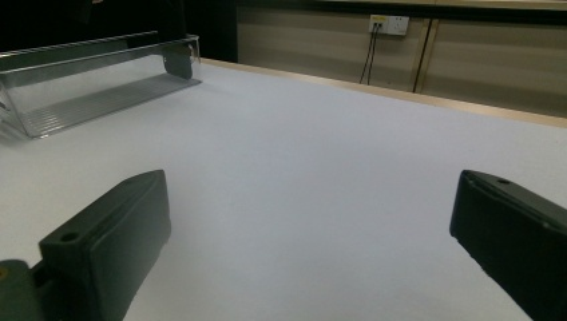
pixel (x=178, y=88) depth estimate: 45.0 centimetres
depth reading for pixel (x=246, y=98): 42.2 centimetres
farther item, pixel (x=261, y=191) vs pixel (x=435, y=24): pixel (x=435, y=24)
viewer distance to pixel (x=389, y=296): 16.3 centimetres
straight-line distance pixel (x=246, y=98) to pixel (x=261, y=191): 21.7 centimetres
